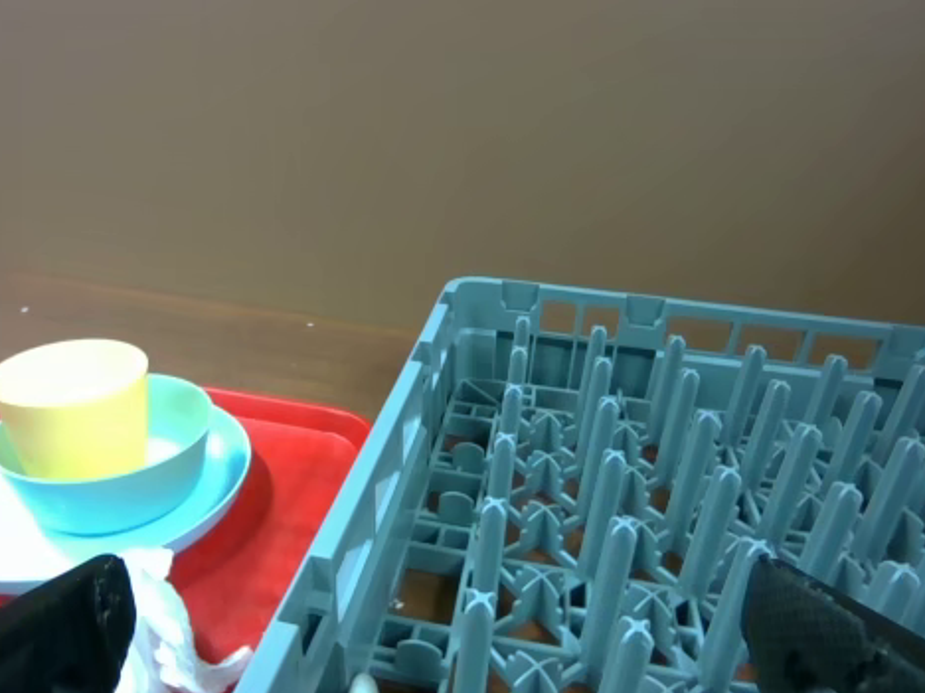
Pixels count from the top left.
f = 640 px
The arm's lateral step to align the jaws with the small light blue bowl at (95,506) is 17.6 centimeters to the left.
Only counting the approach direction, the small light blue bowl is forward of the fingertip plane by 19.0 centimeters.
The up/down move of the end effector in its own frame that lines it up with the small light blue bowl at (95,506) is 13.5 centimeters down.
